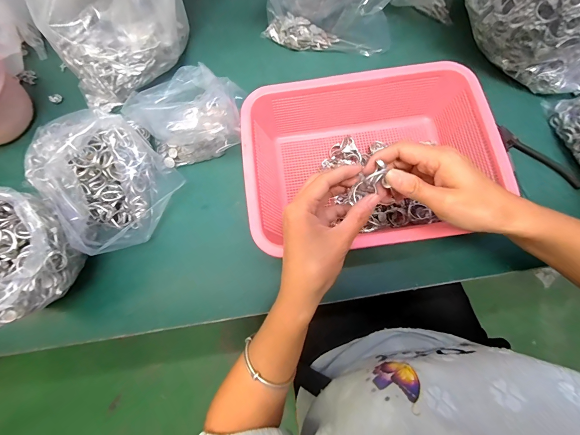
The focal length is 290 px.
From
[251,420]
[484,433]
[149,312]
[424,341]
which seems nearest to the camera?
[484,433]

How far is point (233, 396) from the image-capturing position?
1.009 feet

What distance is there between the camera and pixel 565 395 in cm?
21.0

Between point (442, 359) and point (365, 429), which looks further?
point (442, 359)

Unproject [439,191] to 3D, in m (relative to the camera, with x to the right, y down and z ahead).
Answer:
(0.123, -0.022, 0.236)

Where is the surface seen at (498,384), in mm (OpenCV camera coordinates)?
(161, 129, 224)

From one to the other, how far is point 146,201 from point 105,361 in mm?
833

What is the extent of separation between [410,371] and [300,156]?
0.306 meters

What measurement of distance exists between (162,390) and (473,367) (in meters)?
1.072

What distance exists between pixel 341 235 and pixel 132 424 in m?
1.131

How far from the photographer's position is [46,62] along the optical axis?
510 mm

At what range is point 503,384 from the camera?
0.730 feet

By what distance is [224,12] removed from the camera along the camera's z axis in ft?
1.726

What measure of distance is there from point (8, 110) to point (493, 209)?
2.087 feet

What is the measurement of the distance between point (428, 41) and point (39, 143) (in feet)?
1.959

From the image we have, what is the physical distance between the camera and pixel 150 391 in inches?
39.58

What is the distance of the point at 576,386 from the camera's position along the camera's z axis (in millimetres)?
216

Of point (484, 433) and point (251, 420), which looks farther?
point (251, 420)

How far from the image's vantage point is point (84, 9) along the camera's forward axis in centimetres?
43.0

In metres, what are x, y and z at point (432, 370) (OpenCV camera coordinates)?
(0.121, 0.130, 0.248)

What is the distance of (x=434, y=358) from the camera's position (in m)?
0.267

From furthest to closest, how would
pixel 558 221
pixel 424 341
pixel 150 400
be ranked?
pixel 150 400
pixel 424 341
pixel 558 221

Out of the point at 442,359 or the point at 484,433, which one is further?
the point at 442,359
